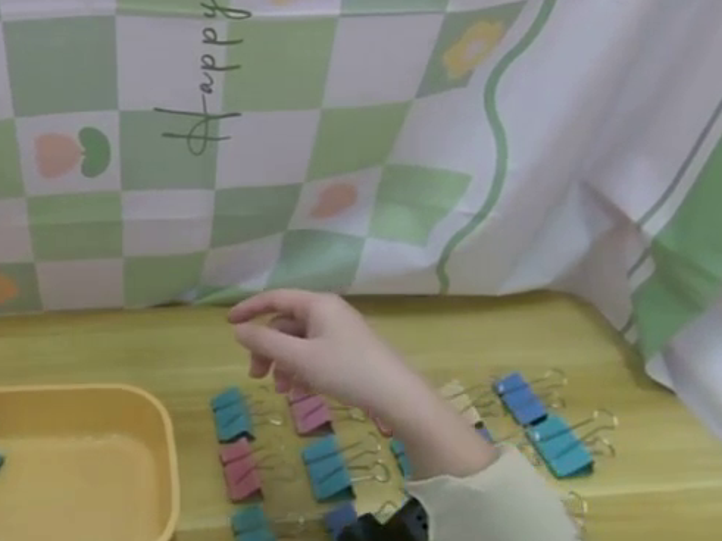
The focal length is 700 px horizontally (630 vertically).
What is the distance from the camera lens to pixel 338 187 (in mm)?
688

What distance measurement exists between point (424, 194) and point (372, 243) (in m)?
0.072

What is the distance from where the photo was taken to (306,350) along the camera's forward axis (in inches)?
16.66

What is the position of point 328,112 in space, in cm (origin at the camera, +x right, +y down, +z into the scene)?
(-2.6, -14.7, 59.3)

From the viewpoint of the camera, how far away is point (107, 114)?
537 millimetres

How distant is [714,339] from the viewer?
0.752m

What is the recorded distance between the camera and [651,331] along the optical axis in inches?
29.60

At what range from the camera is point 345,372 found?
41.0 cm

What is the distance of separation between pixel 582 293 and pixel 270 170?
1.353 feet

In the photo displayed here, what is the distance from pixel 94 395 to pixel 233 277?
21.1 centimetres

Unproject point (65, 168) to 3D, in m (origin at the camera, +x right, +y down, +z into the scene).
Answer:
(-0.245, -0.094, 0.551)

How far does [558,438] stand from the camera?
0.674 meters

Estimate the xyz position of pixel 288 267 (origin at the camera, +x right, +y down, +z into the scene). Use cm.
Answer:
(-7.3, -0.3, 73.2)

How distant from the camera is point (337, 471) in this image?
0.595 meters

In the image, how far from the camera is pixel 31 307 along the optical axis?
26.46 inches

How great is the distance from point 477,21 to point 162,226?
32.8 cm
